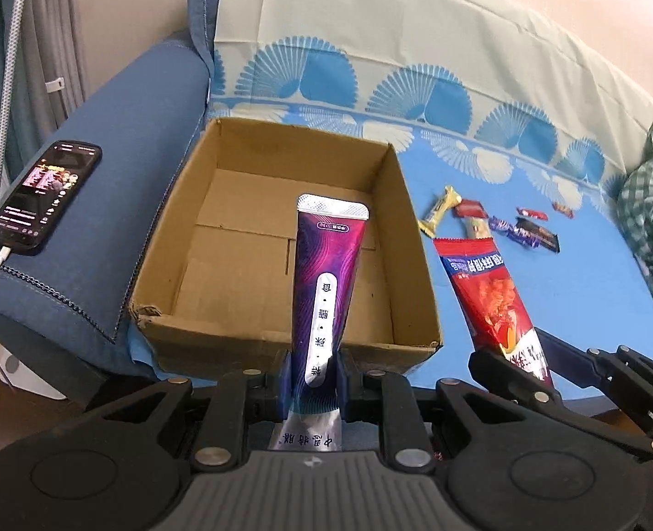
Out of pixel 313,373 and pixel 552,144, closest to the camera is pixel 313,373.
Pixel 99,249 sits 29.0 centimeters from the camera.
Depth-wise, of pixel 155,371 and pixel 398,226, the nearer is pixel 155,371.
